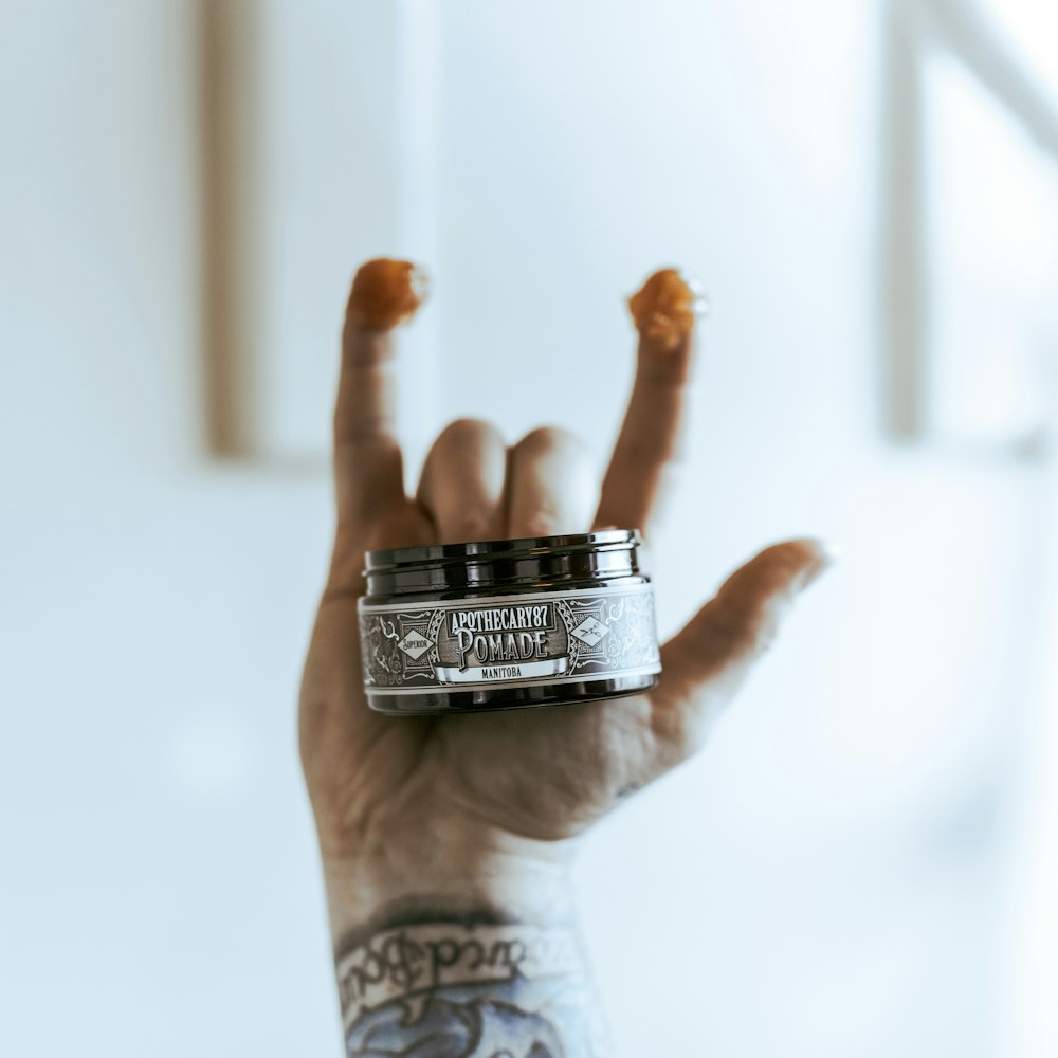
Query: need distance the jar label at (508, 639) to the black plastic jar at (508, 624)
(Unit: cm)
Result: 0.4
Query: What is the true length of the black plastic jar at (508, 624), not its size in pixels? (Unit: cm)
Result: 7.9
